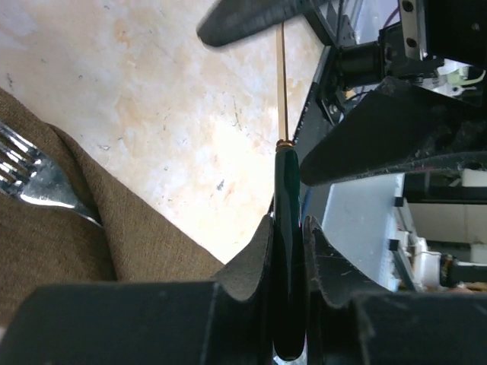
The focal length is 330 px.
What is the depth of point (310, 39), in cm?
44.4
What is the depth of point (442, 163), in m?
0.150
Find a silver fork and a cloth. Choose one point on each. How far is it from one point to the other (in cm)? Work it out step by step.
Silver fork: at (41, 186), depth ≈ 14.8 cm
Cloth: at (34, 246), depth ≈ 14.2 cm
Gap across the image ≈ 2.6 cm
Depth gap = 14.8 − 14.2 = 0.6 cm
Straight-line distance = √(gap across the image² + depth gap²) = √(2.6² + 0.6²) = 2.7 cm
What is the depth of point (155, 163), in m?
0.225
